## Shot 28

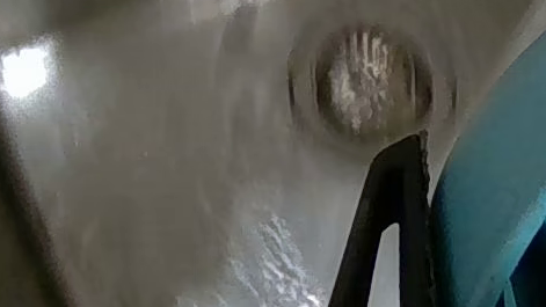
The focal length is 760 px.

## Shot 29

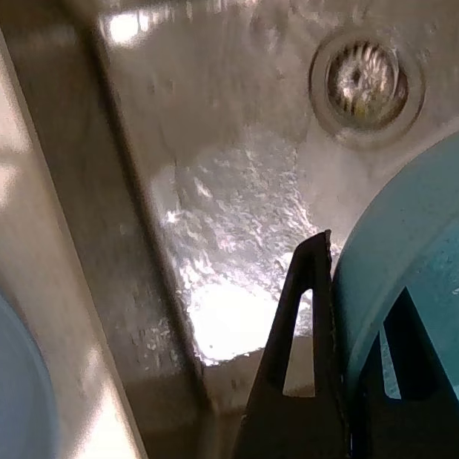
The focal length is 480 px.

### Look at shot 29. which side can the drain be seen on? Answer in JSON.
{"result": "right"}

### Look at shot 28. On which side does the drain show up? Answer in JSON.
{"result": "right"}

